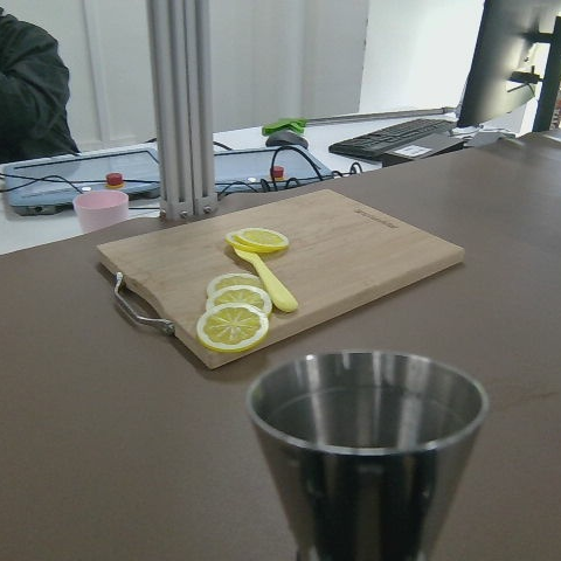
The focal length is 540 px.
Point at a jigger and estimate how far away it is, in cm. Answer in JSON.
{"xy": [366, 433], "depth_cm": 14.0}
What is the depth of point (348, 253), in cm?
59.0
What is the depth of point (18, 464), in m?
0.345
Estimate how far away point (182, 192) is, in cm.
66.8
